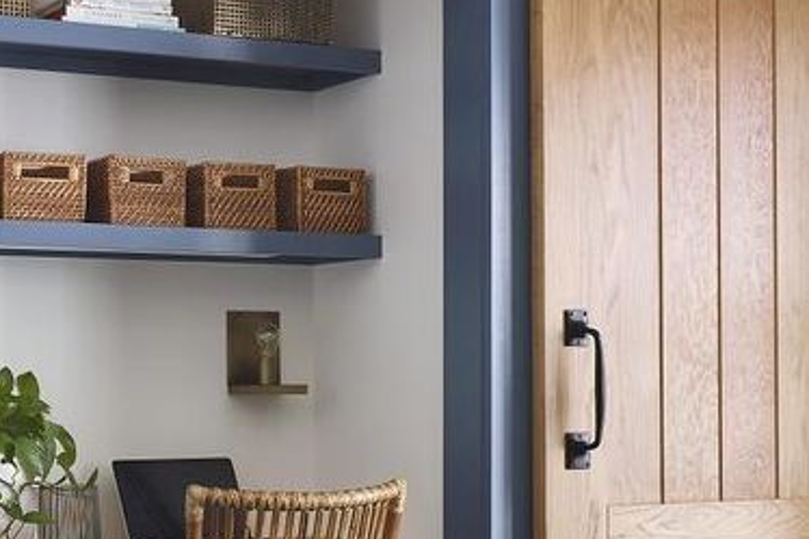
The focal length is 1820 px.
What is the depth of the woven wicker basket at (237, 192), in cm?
404.3
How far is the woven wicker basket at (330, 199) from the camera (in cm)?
409.8
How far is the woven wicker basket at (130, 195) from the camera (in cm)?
393.4
